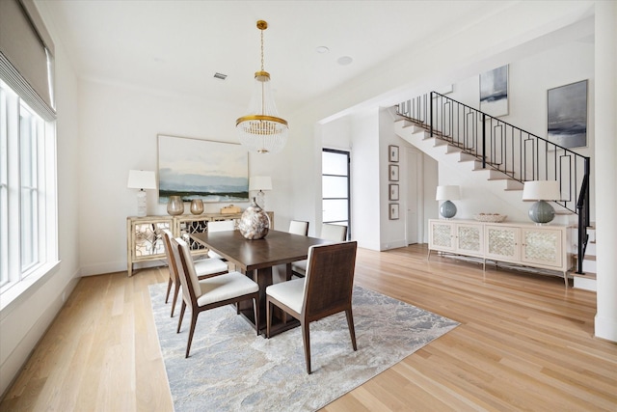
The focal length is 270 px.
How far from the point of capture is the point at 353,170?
6652mm

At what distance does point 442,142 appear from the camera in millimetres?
5535

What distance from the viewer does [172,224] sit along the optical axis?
14.0 ft

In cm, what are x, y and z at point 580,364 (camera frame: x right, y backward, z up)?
(188, -188, -109)

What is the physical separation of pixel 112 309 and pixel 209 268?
1136mm

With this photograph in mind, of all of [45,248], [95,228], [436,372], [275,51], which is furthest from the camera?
[95,228]

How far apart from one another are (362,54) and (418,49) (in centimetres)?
67

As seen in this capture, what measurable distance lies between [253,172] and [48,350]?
392cm

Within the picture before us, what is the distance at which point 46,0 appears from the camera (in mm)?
2473

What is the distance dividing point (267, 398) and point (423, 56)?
149 inches

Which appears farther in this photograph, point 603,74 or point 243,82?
point 243,82

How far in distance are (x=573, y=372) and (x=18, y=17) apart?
4.46m

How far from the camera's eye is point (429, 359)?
1.97 m

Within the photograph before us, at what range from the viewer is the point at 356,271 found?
431 centimetres

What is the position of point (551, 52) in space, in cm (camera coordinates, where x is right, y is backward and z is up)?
(416, -466, 262)

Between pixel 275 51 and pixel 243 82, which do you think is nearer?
pixel 275 51

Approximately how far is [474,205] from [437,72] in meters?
2.99

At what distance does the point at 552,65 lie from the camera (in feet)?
15.3

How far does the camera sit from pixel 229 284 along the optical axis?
7.47ft

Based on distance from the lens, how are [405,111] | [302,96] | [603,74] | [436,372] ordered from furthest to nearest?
[405,111] > [302,96] > [603,74] > [436,372]

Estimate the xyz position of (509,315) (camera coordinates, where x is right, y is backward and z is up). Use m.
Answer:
(1.96, -2.65, -1.07)

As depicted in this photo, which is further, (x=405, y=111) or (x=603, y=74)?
(x=405, y=111)

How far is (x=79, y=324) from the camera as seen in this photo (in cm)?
254
